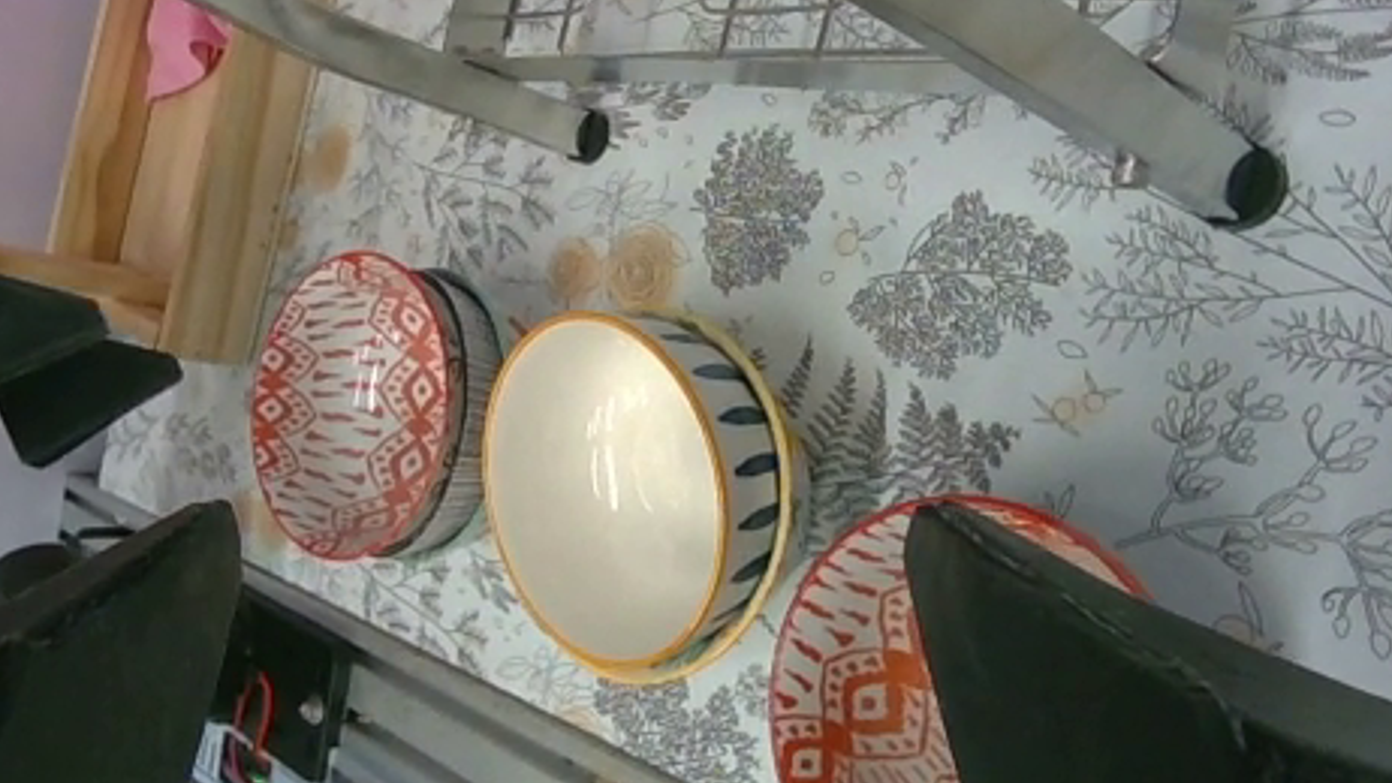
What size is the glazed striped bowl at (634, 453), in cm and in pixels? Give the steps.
True span ≈ 11.0 cm
Edge pixels: (635, 317), (635, 670)
Span in the image = 670 - 317 = 353 px
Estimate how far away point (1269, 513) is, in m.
0.30
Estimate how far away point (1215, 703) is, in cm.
7.6
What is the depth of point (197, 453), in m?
0.73
